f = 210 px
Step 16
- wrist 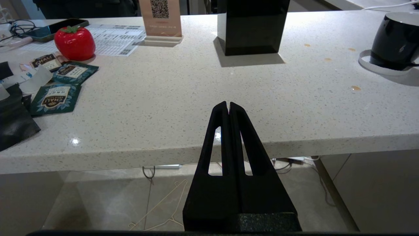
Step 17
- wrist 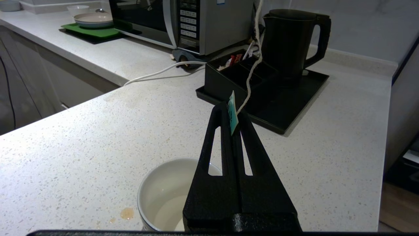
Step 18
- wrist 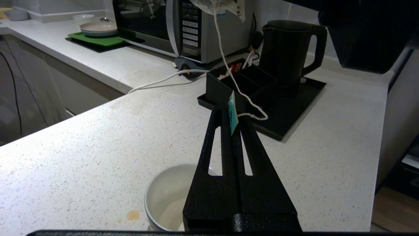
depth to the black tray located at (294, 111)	53.8 centimetres
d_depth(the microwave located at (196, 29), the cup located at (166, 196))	41.4 centimetres
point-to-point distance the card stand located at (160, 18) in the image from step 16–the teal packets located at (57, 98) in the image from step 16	31.9 centimetres
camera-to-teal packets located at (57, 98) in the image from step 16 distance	36.7 centimetres
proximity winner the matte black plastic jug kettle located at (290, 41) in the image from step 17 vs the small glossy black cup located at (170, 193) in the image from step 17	The small glossy black cup
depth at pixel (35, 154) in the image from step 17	36.3 centimetres
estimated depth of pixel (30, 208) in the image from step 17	28.5 centimetres
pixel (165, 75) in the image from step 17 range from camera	64.0 centimetres
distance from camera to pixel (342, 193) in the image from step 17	32.9 centimetres
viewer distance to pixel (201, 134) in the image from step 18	46.3 centimetres
